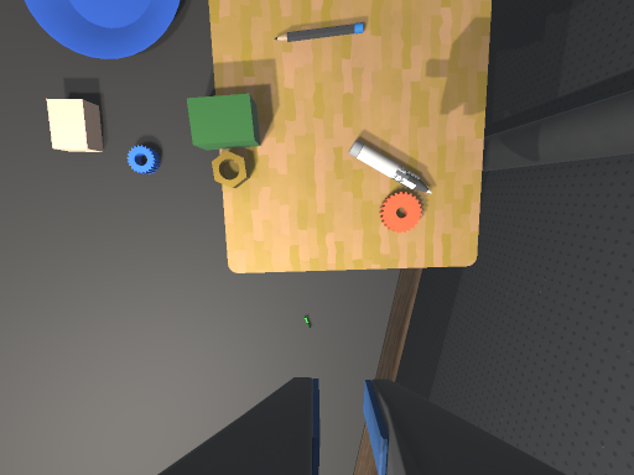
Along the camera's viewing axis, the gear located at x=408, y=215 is 37.2 cm out.
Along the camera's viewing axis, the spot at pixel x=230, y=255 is 38.8 cm out.
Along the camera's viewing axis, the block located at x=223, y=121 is 32.3 cm out.
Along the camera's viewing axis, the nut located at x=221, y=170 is 36.0 cm out.
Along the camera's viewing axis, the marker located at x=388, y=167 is 35.7 cm out.
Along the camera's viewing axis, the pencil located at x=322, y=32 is 34.1 cm out.
